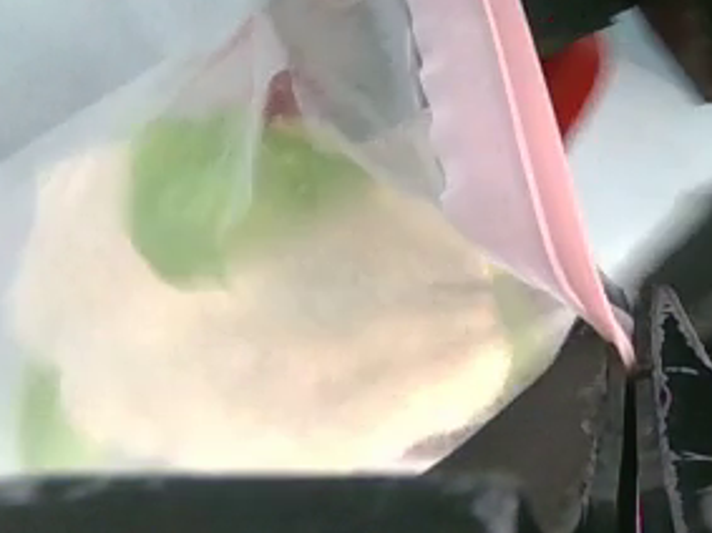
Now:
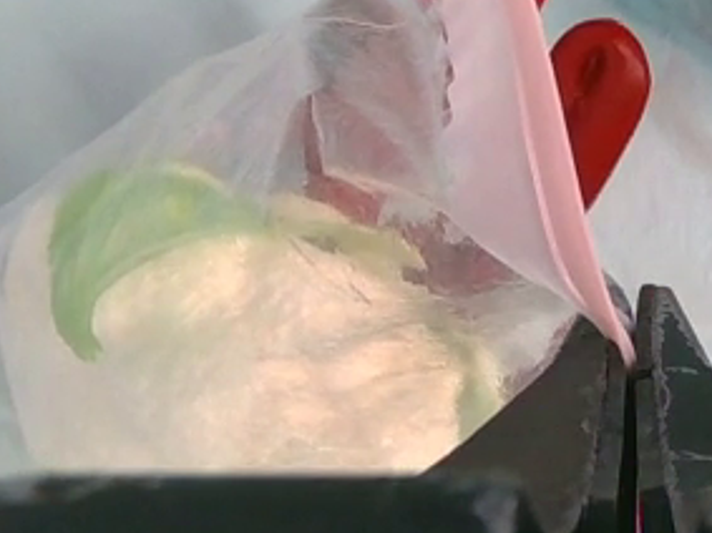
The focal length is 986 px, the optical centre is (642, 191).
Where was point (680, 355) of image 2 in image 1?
on the gripper
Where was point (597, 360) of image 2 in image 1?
on the gripper
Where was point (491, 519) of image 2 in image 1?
on the gripper
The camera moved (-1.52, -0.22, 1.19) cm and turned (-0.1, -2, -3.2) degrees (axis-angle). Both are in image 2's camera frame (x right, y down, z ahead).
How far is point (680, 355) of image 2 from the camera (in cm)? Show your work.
Match in image 1: it moves with the camera, so can't triangulate
Depth: about 11.5 cm
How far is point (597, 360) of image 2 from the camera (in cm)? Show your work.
Match in image 1: it moves with the camera, so can't triangulate
Depth: about 11.3 cm
